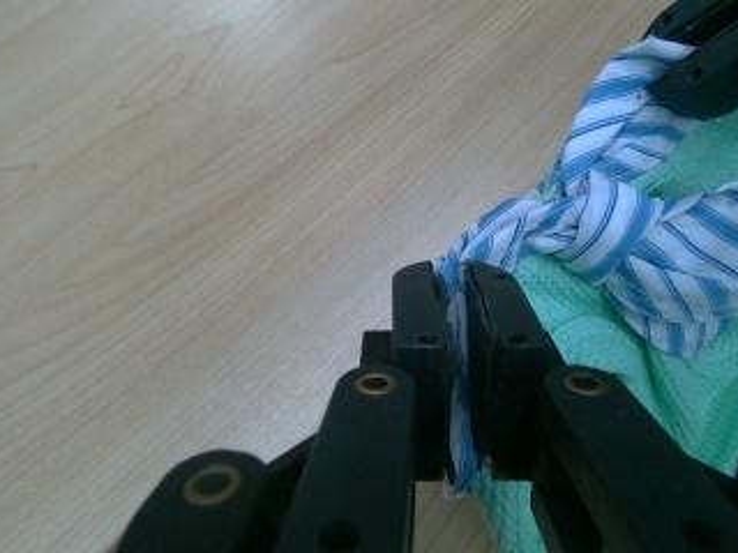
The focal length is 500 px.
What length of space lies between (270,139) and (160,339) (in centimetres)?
8.8

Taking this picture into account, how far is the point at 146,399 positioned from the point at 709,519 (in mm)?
160

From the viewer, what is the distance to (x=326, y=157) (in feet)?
0.65

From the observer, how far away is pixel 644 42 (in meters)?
0.11

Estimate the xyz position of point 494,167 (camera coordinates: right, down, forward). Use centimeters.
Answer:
(5.0, -4.4, 19.8)

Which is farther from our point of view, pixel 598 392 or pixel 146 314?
pixel 146 314

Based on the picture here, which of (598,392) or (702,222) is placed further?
(702,222)

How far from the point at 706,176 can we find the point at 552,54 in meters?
0.12

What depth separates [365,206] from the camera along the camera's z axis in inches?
7.53

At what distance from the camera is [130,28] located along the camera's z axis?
8.80 inches

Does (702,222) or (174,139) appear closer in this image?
(702,222)

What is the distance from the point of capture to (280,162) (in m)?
0.20

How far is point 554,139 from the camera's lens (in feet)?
0.67

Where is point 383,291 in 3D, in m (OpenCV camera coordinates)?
(0.006, 0.005, 0.178)

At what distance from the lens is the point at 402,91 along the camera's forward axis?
21.2 centimetres

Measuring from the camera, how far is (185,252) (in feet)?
0.60

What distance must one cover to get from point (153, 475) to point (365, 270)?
0.09 metres

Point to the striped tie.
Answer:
[621,231]
